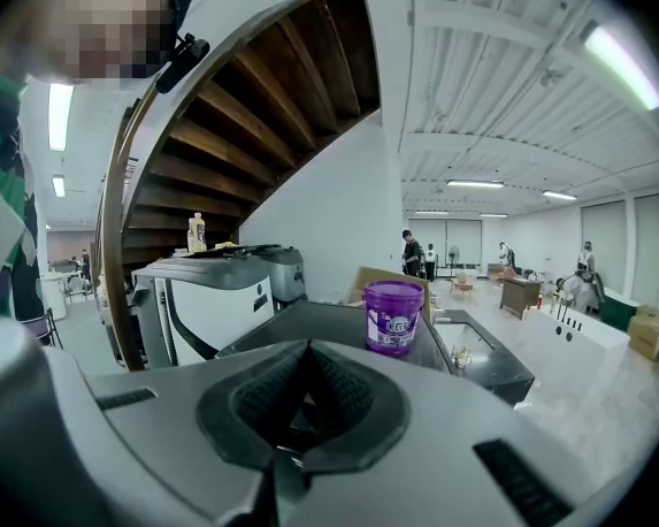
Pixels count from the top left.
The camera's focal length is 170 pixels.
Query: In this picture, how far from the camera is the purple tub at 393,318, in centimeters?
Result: 41.7 centimeters
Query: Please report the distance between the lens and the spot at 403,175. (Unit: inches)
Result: 135.2 inches
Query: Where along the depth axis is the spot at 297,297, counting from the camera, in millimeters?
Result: 1445 millimeters
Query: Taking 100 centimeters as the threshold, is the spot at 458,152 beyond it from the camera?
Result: yes
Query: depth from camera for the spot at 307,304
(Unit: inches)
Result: 31.9 inches
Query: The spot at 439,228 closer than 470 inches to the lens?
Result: yes
